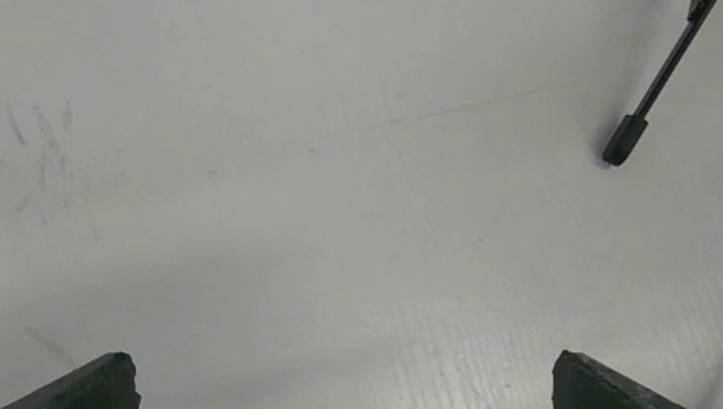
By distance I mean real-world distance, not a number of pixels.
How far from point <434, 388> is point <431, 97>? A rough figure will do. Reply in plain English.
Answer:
The distance separating point <431, 97> and point <434, 388> is roughly 120 mm.
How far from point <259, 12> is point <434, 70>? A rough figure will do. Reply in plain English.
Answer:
The distance separating point <434, 70> and point <259, 12> is roughly 77 mm.
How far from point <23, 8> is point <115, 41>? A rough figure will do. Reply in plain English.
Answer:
The distance separating point <115, 41> and point <23, 8> is roughly 39 mm.
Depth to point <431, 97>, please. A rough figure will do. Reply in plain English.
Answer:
The camera depth at point <431, 97> is 301 mm.
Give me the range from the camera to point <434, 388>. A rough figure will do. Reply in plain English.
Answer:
The depth of point <434, 388> is 269 mm.
